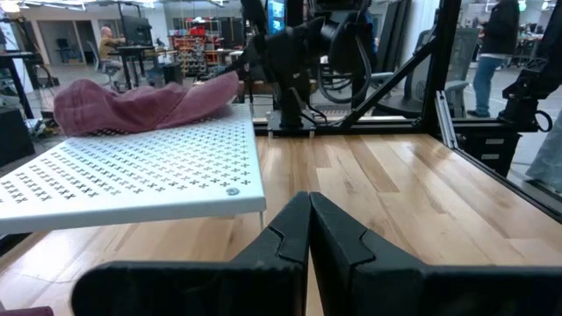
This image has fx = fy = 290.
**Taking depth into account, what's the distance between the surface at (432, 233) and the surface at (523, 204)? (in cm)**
About 18.2cm, straight-line.

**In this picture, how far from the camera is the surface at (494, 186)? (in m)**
About 0.476m.

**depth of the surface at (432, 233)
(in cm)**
About 36.5cm.

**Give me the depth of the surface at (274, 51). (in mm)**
408mm.

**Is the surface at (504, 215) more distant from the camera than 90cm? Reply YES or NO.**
NO

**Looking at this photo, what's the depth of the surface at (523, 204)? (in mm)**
Approximately 424mm.

